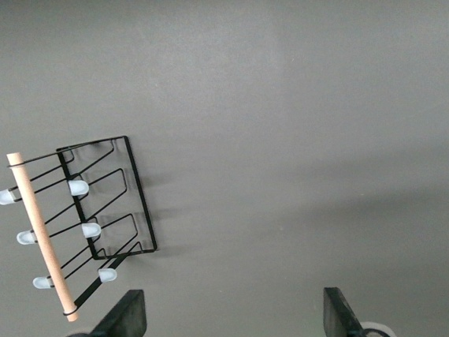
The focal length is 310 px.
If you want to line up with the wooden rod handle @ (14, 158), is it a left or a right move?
left

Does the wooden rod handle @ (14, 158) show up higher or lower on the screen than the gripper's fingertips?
higher

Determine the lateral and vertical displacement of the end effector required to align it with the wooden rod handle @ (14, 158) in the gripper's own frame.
left by 29.0 cm; up by 8.6 cm

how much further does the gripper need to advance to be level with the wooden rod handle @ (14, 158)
22.2 cm

